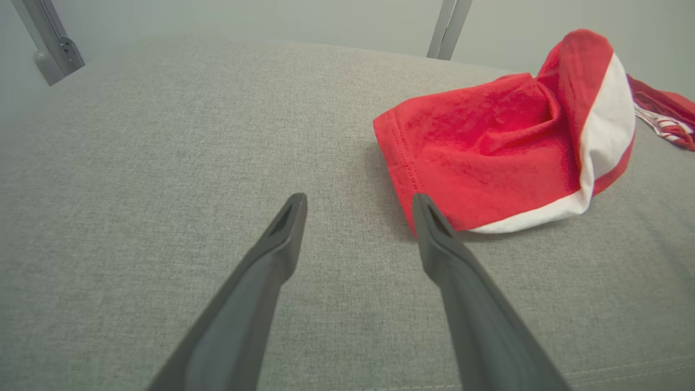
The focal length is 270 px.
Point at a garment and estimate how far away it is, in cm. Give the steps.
Location: (510, 145)
Endpoints: (490, 82), (547, 221)
Apparent size = √((547 - 490)² + (221 - 82)²) = 150 px
Physical size ≈ 11.3 cm
Depth = focal length × physical size / apparent size = 270 × 11.3 / 150 = 20.3 cm
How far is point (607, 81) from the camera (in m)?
0.193
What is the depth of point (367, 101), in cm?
27.9
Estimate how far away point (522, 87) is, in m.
0.214
